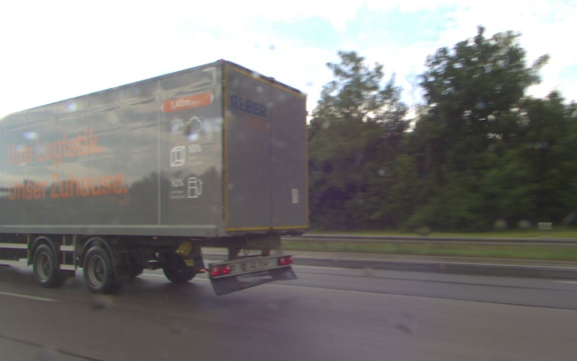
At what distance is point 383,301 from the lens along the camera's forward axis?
808 centimetres

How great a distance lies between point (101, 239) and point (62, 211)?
1525 millimetres

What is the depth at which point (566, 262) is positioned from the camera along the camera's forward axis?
1521cm

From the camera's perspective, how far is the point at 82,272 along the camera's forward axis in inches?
388

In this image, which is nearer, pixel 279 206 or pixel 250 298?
pixel 279 206

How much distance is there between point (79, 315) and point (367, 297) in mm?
4997

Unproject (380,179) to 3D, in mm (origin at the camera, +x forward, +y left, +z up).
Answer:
(33187, -6811, 63)

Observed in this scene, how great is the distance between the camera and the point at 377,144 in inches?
1454

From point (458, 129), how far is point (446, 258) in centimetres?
1700

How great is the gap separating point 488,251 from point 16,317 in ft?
54.7

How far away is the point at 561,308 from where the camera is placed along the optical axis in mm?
7240

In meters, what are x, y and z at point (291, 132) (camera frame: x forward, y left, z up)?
(7.64, -0.07, 0.76)

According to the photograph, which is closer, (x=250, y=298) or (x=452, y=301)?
(x=452, y=301)

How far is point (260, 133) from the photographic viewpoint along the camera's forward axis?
7159 millimetres

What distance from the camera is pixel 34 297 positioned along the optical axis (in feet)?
29.7

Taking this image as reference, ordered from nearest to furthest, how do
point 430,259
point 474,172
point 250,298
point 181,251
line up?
point 250,298
point 181,251
point 430,259
point 474,172

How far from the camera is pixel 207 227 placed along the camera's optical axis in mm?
7709

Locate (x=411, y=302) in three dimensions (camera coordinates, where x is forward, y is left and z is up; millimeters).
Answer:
(8070, -2273, -2148)

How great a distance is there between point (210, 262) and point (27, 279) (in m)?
4.89

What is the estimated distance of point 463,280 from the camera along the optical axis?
10.8 metres

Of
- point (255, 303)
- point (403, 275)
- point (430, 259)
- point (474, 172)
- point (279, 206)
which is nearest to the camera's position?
point (279, 206)

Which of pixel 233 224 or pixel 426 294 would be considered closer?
pixel 233 224

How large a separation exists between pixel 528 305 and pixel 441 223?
2204 cm
